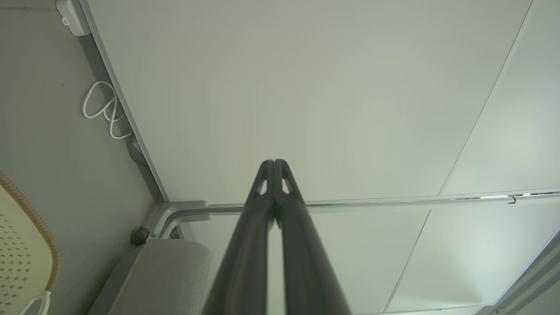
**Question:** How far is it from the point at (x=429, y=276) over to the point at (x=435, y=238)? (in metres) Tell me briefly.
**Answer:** ~0.38 m

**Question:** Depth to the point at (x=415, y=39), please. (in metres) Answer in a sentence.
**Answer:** It's 0.58 m away.

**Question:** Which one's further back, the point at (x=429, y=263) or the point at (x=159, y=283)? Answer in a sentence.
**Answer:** The point at (x=429, y=263) is farther.

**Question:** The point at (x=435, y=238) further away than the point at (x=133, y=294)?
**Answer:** Yes

